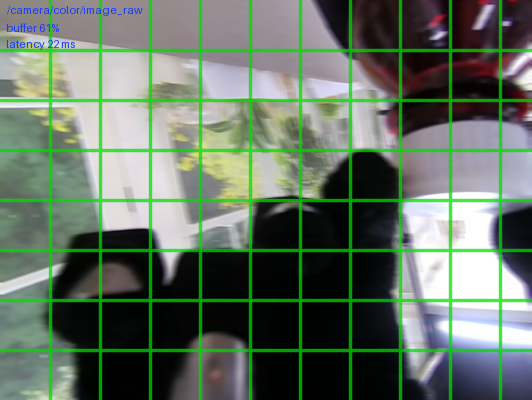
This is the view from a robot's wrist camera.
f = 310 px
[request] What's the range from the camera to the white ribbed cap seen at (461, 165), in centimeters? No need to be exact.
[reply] 10
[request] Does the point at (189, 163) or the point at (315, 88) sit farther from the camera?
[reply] point at (315, 88)
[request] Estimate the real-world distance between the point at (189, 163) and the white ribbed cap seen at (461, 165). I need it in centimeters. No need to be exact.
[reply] 48
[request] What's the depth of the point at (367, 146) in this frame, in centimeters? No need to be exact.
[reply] 123
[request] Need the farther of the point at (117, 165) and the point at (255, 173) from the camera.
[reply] point at (255, 173)
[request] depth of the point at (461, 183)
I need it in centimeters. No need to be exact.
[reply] 10
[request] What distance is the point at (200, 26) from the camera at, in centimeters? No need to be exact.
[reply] 44
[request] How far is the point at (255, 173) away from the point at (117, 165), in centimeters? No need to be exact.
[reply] 30
